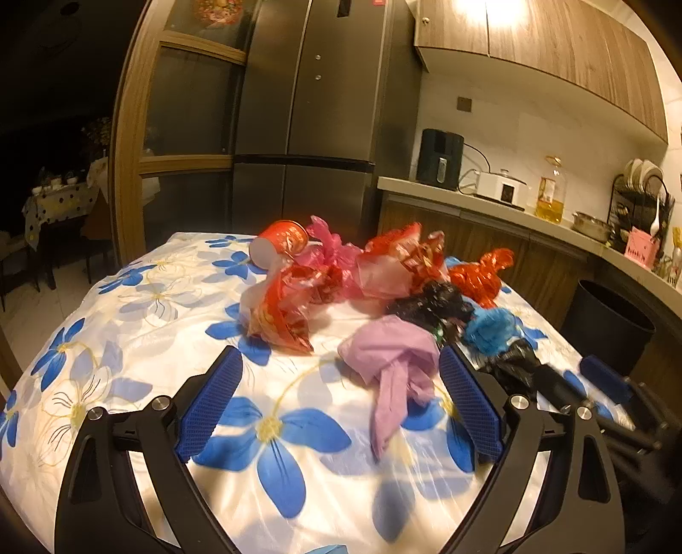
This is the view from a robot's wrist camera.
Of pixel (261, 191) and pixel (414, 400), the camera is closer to pixel (414, 400).
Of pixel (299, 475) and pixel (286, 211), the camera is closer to pixel (299, 475).
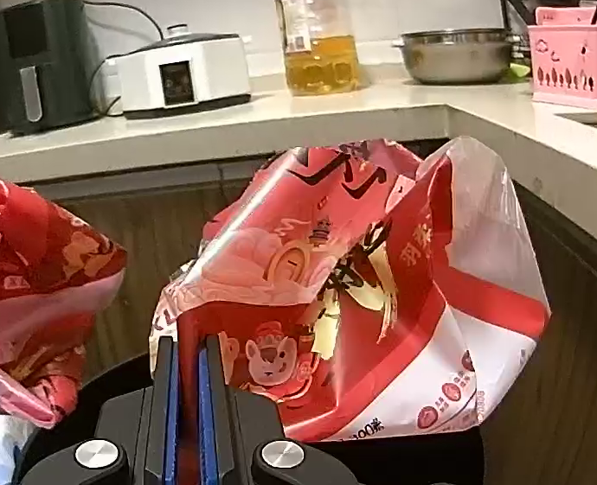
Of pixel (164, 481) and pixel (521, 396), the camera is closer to pixel (164, 481).
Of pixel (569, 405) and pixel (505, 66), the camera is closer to pixel (569, 405).
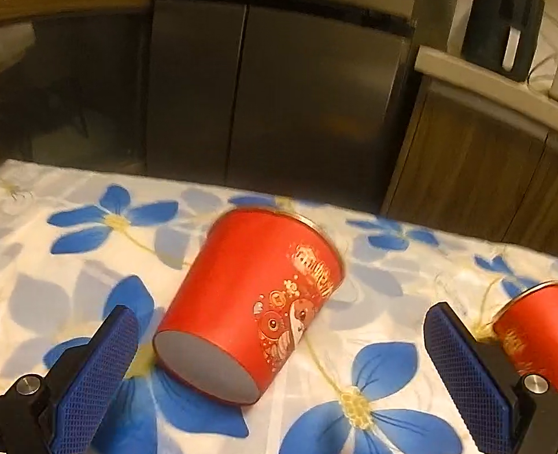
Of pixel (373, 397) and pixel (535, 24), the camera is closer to pixel (373, 397).
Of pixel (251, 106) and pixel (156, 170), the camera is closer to pixel (251, 106).
